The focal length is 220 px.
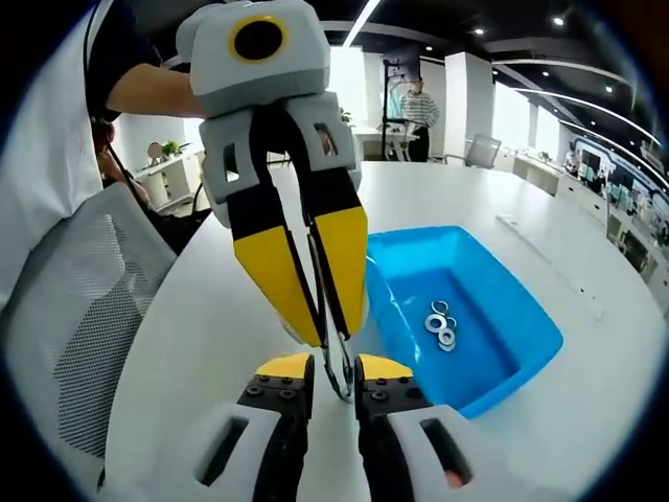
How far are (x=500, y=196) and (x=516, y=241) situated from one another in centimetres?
26.8

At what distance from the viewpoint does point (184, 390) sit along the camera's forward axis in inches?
4.71

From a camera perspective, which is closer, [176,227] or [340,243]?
[340,243]

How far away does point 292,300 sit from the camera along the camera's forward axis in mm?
75

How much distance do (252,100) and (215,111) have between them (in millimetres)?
22

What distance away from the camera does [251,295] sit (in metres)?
0.212

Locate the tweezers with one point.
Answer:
(337, 385)

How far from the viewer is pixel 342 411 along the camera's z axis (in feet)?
0.393

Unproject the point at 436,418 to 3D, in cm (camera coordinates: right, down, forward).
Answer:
(3.1, 5.0, 4.9)

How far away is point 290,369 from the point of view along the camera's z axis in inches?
3.35

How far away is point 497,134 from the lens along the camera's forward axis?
3.106 m

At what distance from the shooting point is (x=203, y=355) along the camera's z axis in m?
0.150

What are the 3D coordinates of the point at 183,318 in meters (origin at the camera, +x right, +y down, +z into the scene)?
(-0.156, 0.064, 0.181)

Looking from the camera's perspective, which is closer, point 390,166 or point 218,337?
point 218,337

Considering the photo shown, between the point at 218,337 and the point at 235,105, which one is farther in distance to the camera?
the point at 218,337

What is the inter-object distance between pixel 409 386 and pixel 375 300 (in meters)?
0.099

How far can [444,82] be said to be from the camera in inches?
119.85

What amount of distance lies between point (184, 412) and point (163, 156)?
3.933 metres
